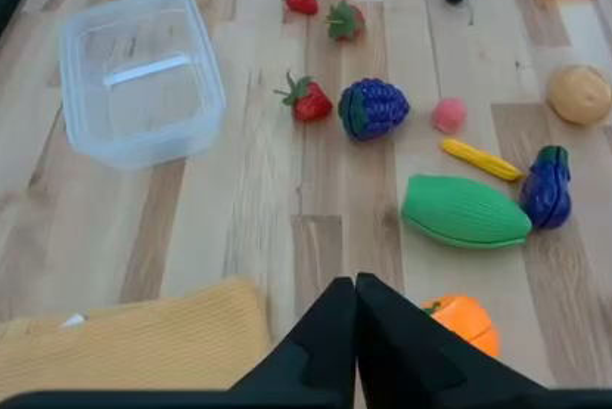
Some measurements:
| the purple eggplant at pixel column 550, row 185 lateral position vs fingertips | right by 0.164 m |
| fingertip plane to the purple eggplant at pixel column 550, row 185 | 0.231 m |
| end effector line-up move for the folded tan cloth at pixel column 111, row 349 | left by 0.130 m and down by 0.122 m |
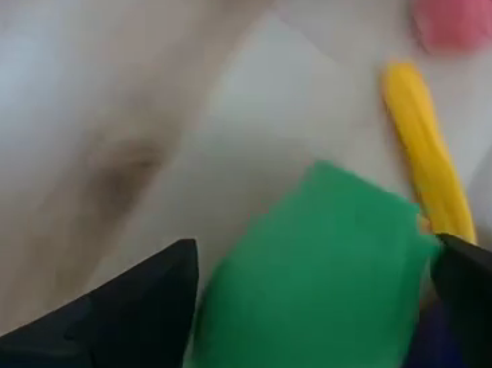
| the yellow stick at pixel column 426, row 149 lateral position vs fingertips | right by 0.036 m |
| fingertip plane to the yellow stick at pixel column 426, row 149 | 0.031 m |
